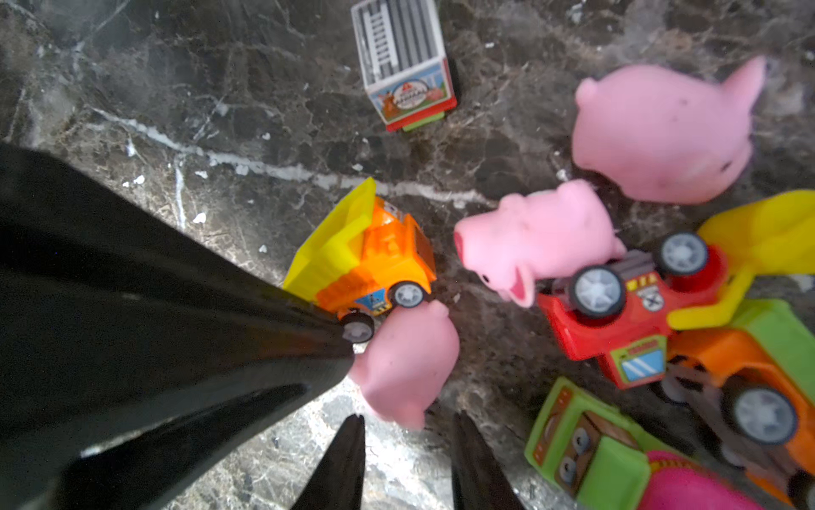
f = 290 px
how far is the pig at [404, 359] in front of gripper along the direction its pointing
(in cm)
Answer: 1.0 cm
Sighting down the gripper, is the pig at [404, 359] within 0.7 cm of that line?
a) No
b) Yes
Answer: a
